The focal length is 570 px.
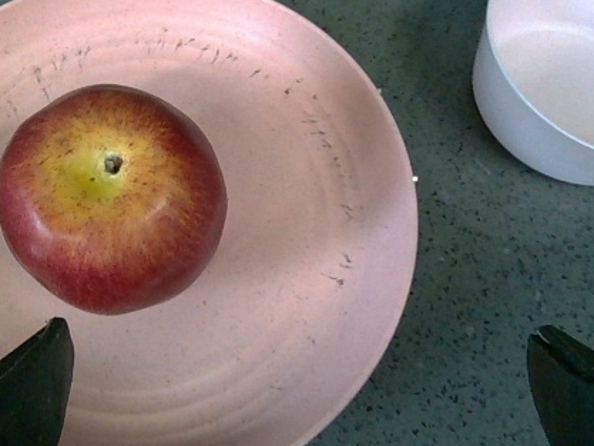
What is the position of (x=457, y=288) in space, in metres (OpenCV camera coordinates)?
(0.067, 0.028, 0.246)

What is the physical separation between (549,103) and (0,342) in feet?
0.88

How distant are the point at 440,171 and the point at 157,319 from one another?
144mm

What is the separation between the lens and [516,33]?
0.30 m

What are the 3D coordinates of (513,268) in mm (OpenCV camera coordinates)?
(92, 20, 252)

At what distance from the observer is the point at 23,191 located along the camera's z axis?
16.3cm

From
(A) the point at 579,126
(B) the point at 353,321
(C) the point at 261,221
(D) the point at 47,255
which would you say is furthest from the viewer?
(A) the point at 579,126

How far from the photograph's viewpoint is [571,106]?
28.7 cm

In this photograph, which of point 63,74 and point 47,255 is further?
point 63,74

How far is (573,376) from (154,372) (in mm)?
159

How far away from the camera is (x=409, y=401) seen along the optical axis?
225 mm

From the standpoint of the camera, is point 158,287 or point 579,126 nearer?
point 158,287

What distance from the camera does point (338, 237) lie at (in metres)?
0.24

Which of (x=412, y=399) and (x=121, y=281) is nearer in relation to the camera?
(x=121, y=281)

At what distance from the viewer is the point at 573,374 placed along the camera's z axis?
0.09 metres

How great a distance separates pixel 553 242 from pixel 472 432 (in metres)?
0.09

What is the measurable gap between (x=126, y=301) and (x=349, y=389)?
0.263ft

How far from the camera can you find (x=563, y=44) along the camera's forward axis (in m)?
0.30

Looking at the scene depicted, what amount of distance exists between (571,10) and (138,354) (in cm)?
26.7

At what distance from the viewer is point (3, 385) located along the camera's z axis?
3.04 inches

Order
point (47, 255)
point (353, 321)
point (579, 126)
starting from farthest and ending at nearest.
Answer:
point (579, 126) > point (353, 321) > point (47, 255)

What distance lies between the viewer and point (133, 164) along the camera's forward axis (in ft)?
0.55

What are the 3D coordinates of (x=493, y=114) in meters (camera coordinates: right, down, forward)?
(0.087, -0.048, 0.261)
